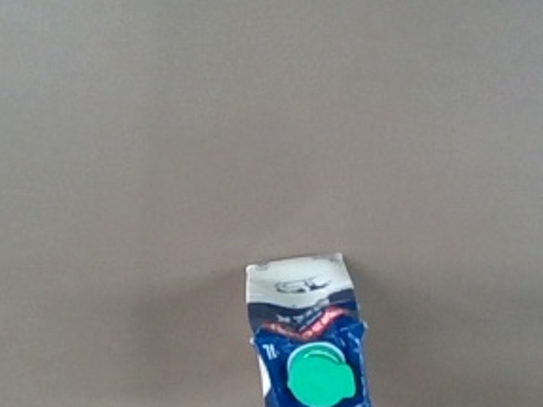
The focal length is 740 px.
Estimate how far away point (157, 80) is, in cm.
53.4
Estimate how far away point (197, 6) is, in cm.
52.3
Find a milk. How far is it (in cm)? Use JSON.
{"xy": [313, 362], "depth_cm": 38.1}
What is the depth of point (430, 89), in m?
0.540
